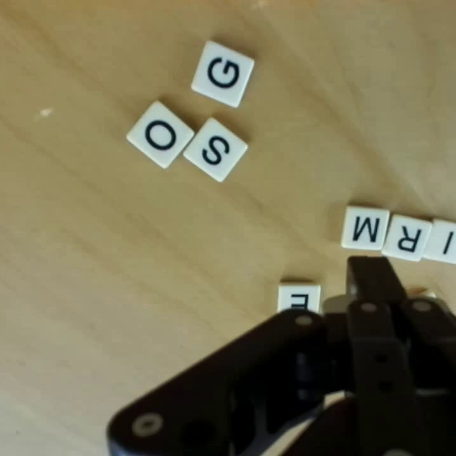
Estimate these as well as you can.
Width of the tile at column 223, row 67 please. [centimeters]

1.9 cm

How far does the camera sit from the tile at column 223, row 67 (centimeters)?

17.1 cm

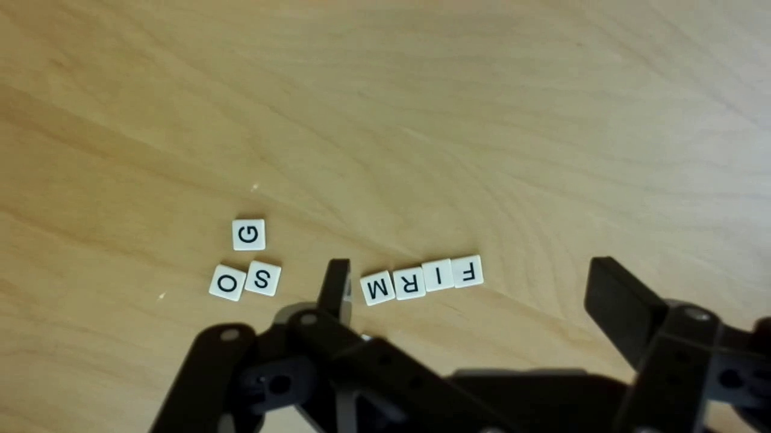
How far does the camera sit from the tile at column 226, row 286 (centimeters)?

27.2 cm

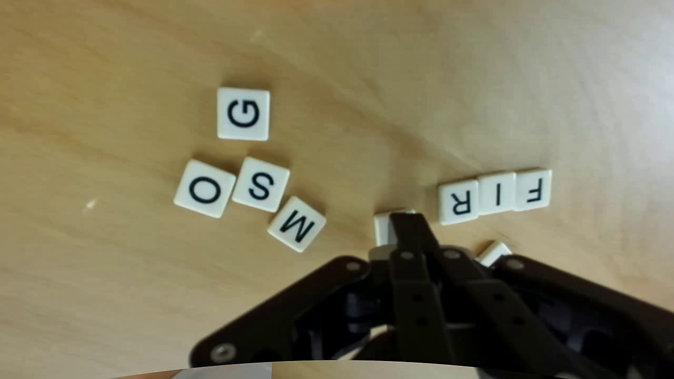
How far does the camera sit from the tile at column 242, row 103 (centimeters)?

14.2 cm

